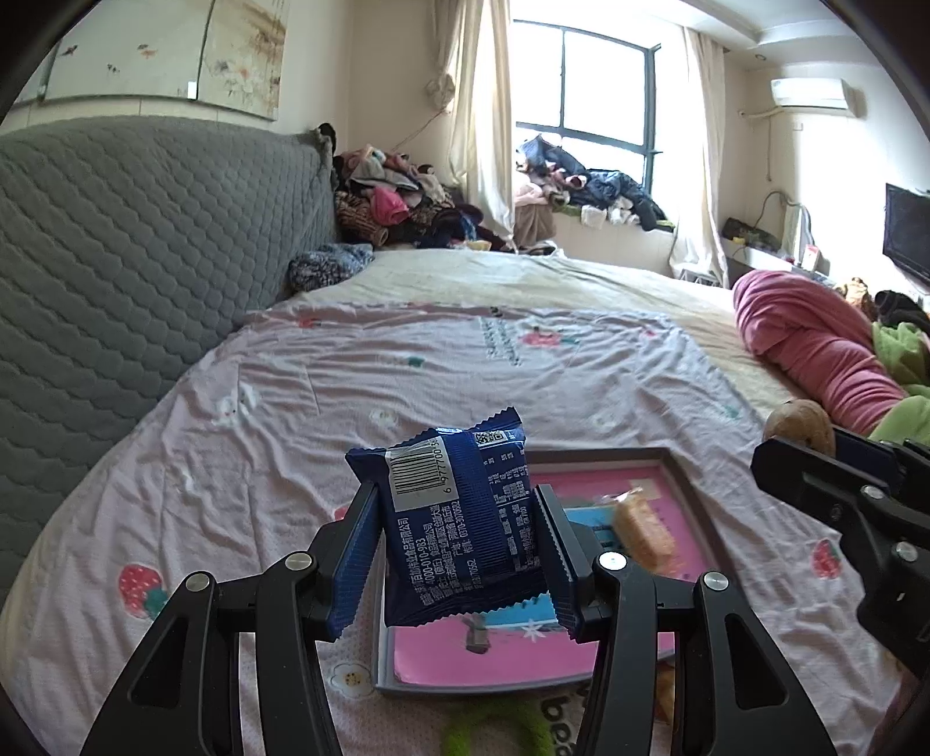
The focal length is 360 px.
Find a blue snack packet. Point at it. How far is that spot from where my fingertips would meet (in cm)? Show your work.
Where the fingertips would meet: at (459, 492), depth ~ 13.1 cm
Blue snack packet: at (453, 492), depth ~ 11.8 cm
Forward = object depth - fingertip depth = 11.8 - 13.1 = -1.3 cm
Right of the fingertips ~ -0.2 cm
Down from the fingertips ~ -0.3 cm
Straight-line distance = sqrt(forward**2 + right**2 + down**2) = sqrt((-1.3)**2 + (-0.2)**2 + (-0.3)**2) = 1.3 cm
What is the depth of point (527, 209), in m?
2.259
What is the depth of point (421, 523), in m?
0.112
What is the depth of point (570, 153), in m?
2.493
